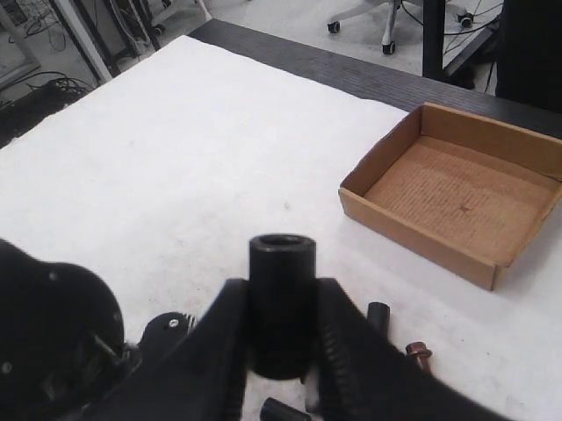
Q1. How far from the camera would you say the point at x=215, y=383 is? No need to be exact. Say it as you would aloud.
A1. seventy millimetres

Q2. Work out which of the point at x=127, y=210 and the black sleeve at x=281, y=264 is closer to the camera.
A2. the black sleeve at x=281, y=264

Q3. Would the point at x=294, y=403 be more than 200 millimetres from the camera in this shot? Write 1 for yes and 0 for no.
A3. 1

